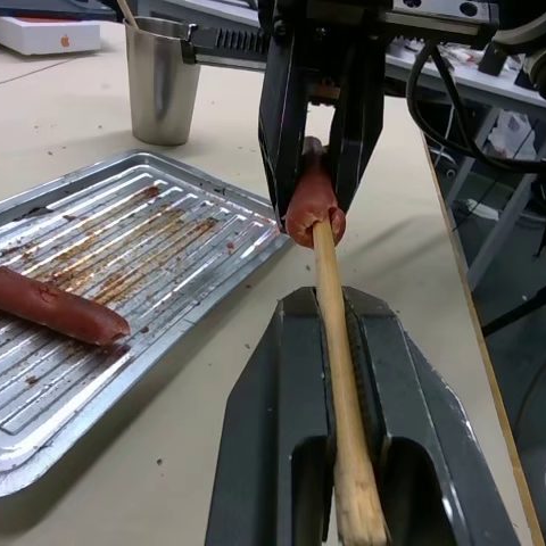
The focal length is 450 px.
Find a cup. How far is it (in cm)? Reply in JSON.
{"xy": [163, 80], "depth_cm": 35.7}
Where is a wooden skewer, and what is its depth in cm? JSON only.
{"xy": [330, 299], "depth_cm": 8.9}
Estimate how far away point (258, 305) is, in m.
0.234
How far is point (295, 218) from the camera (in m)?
0.132
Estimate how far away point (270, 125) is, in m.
0.151
